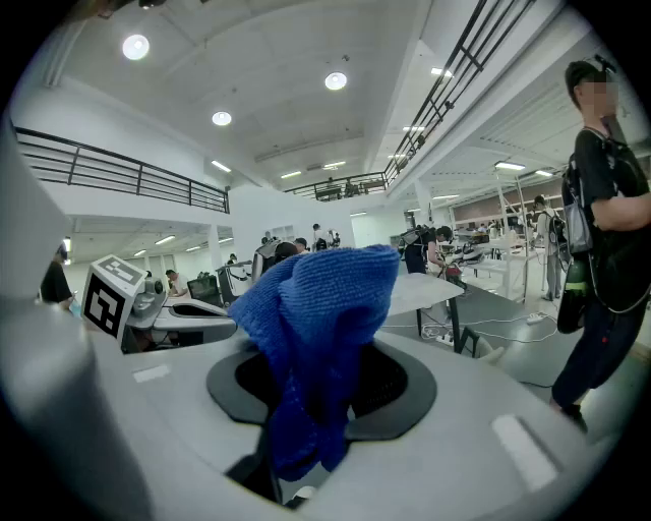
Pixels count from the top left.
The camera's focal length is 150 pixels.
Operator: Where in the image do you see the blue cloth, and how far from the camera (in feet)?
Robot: (x=310, y=326), 0.2 feet
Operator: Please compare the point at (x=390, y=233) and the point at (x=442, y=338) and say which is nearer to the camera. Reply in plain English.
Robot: Looks like the point at (x=442, y=338).
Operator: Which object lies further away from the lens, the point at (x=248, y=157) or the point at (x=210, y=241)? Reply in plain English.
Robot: The point at (x=248, y=157) is farther.
